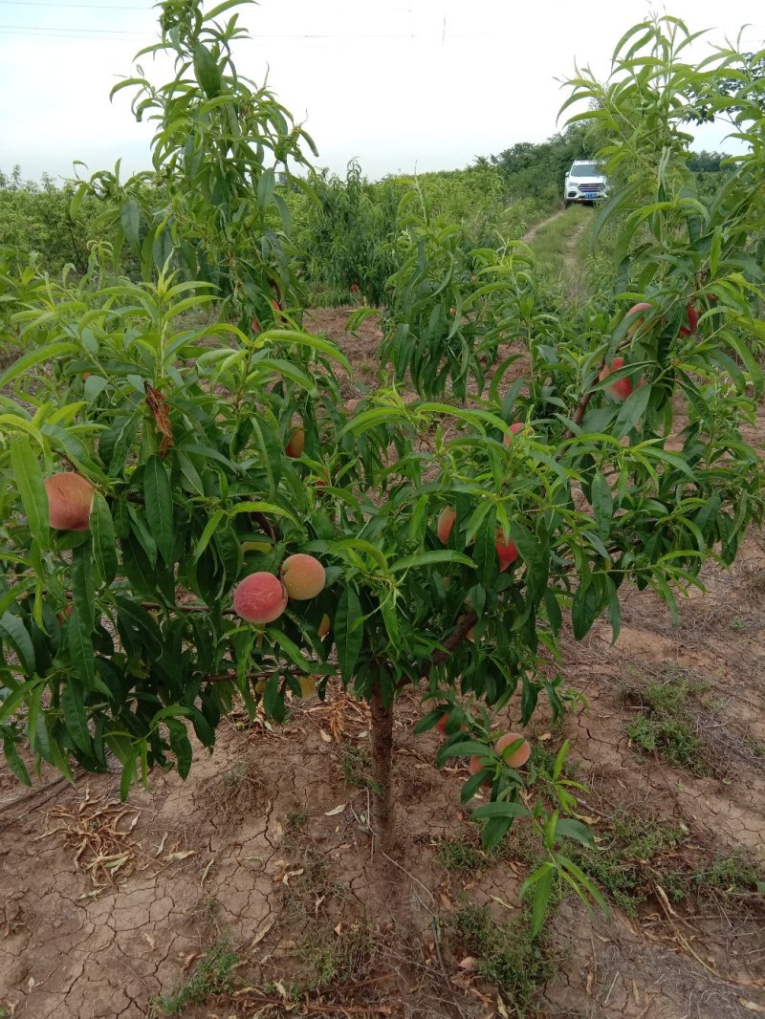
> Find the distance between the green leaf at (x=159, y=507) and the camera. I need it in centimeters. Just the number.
98.0
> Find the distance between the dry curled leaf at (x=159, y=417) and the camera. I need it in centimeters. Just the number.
96.1
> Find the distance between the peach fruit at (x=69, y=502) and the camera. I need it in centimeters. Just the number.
94.0
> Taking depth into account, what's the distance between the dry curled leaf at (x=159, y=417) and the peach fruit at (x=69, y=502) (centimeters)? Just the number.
13.4
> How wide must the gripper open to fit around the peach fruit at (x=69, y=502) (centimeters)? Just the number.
6.3
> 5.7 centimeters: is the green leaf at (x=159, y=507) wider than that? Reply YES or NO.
NO
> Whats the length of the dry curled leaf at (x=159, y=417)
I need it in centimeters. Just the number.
9.0
